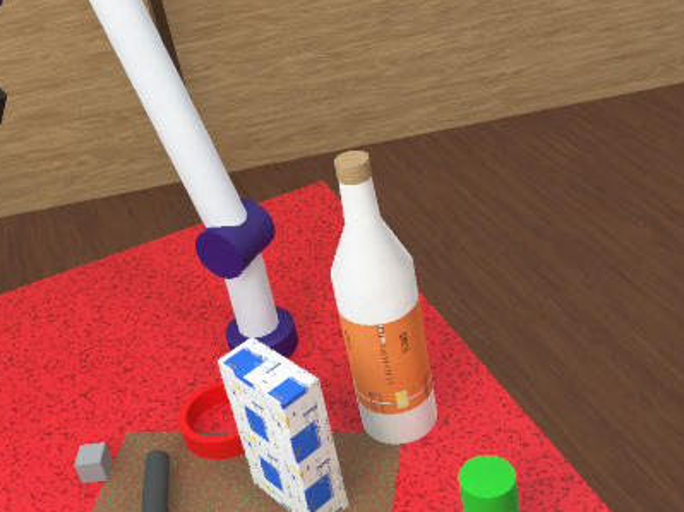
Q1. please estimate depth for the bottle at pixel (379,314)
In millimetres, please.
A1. About 890 millimetres

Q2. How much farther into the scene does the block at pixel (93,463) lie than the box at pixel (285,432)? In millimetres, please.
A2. About 144 millimetres

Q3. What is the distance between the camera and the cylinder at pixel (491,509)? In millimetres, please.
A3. About 813 millimetres

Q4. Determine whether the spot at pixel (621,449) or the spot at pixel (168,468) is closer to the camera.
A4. The spot at pixel (168,468)

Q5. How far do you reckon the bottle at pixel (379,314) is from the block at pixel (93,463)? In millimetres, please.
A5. About 336 millimetres

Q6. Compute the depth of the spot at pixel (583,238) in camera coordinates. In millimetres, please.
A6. About 2715 millimetres

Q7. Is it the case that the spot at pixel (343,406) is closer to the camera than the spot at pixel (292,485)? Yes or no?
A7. No

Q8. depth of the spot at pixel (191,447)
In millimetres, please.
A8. About 1011 millimetres

